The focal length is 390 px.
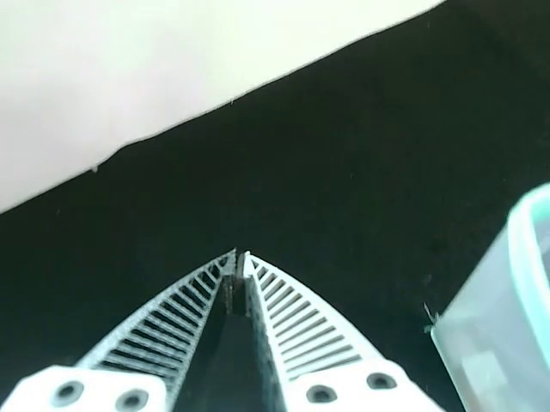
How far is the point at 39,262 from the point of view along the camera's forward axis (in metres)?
0.43

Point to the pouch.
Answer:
(507,330)

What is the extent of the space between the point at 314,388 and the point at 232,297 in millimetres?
60

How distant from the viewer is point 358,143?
384 mm

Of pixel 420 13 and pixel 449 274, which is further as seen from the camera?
pixel 420 13

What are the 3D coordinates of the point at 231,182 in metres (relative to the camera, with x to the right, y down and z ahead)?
(-0.046, -0.026, 0.406)

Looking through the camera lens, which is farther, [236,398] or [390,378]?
[236,398]

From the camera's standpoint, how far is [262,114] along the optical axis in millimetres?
443

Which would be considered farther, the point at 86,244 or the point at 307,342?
the point at 86,244

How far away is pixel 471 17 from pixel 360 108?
0.532 feet

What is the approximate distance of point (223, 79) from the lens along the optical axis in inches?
17.68

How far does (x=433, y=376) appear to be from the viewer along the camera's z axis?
0.896 ft

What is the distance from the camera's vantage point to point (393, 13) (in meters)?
0.45

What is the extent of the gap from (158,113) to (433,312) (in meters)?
0.36

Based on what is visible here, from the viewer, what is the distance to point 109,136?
0.47m

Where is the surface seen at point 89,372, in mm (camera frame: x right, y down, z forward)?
(-36, 32, 77)

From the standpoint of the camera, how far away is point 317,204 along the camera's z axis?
36.3 cm

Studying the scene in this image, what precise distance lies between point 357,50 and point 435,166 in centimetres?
18.2
